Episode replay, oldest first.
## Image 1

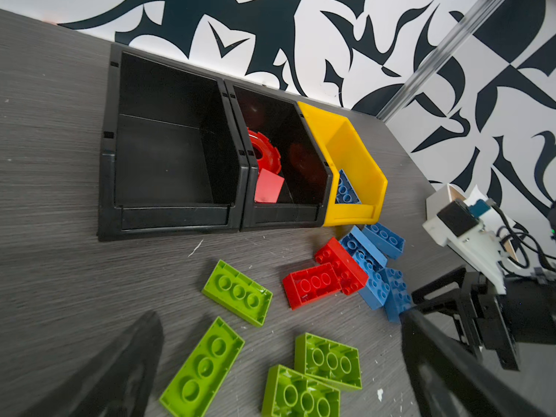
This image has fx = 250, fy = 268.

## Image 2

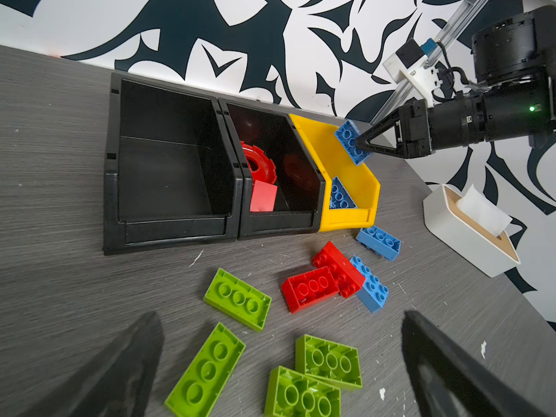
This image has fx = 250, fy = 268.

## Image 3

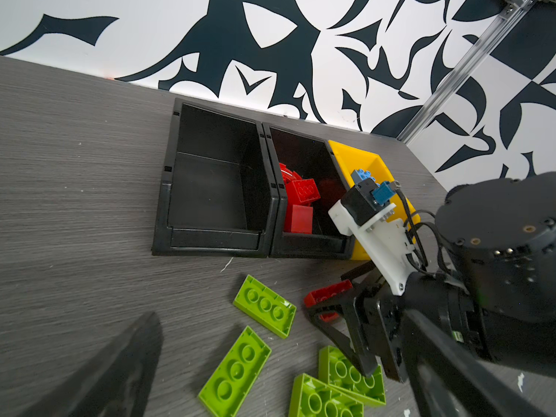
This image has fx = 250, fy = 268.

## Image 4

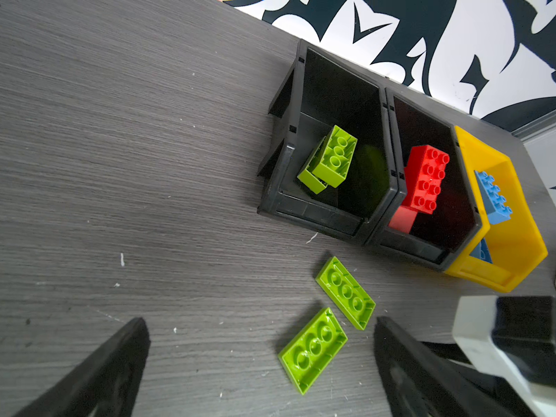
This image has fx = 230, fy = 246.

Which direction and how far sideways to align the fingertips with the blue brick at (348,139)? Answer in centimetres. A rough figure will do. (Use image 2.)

About 12 cm to the right, I think.

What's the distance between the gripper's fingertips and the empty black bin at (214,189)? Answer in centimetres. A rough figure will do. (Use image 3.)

28 cm away.

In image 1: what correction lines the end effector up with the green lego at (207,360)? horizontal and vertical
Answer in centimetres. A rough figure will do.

6 cm to the left and 12 cm down, roughly.

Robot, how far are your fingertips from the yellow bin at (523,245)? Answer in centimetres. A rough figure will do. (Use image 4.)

My estimate: 40 cm.

